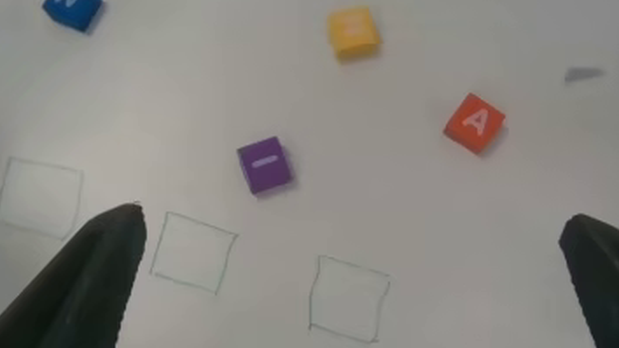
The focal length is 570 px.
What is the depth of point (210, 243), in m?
0.392
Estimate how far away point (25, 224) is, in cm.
39.7
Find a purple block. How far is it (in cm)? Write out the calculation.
Pixel: (264, 161)
Edge pixels: (257, 142), (272, 187)
Size in pixels = sqrt((272 - 257)^2 + (187 - 142)^2) = 47 px
Actual size: about 3.2 cm
Distance from the camera = focal length * actual size / size in pixels = 570 * 3.2 / 47 = 38.8 cm
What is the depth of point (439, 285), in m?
0.384
